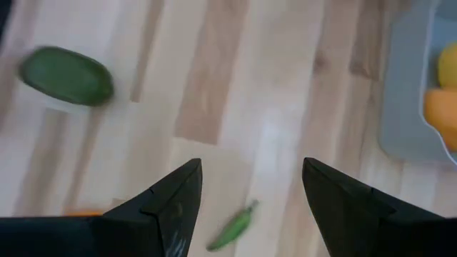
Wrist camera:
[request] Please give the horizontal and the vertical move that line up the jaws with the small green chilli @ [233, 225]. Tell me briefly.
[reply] 0.8 cm left and 11.7 cm down.
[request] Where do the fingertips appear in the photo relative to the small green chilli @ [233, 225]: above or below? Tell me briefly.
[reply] In the photo, the fingertips are above the small green chilli @ [233, 225].
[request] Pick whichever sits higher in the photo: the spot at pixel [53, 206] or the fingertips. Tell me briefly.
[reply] The fingertips are higher in the photo.
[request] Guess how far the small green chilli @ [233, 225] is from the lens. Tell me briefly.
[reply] Roughly 23.4 cm from the viewpoint.
